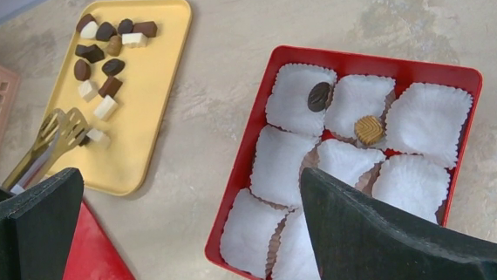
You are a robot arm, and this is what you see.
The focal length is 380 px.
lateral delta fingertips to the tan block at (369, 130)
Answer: Right: 18.3 centimetres
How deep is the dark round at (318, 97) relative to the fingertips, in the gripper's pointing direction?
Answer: 22.0 centimetres
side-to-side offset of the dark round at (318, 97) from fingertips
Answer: Right: 14.2 centimetres
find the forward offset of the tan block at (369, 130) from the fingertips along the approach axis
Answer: 16.8 centimetres
